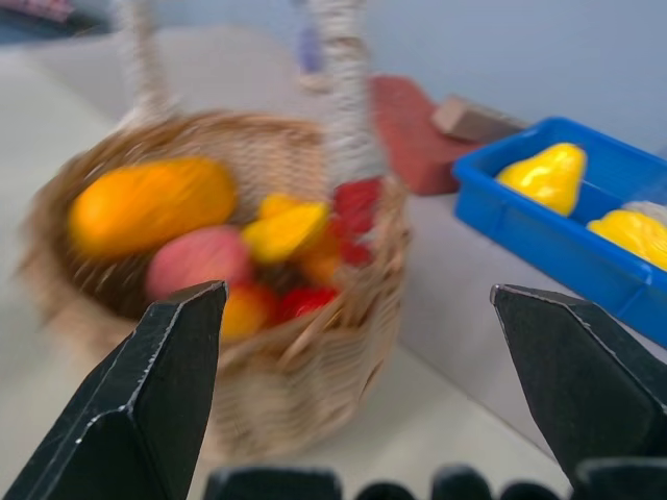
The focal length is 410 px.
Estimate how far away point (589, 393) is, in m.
0.069
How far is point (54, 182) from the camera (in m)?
0.210
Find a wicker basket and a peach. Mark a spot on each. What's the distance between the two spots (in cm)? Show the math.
Wicker basket: at (290, 384), depth ≈ 15.5 cm
Peach: at (210, 254), depth ≈ 23.3 cm
Difference across the image ≈ 7.1 cm
Depth difference = 23.3 - 15.5 = 7.8 cm
Distance = √(difference across the image² + depth difference²) = √(7.1² + 7.8²) = 10.5 cm
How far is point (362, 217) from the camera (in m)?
0.130
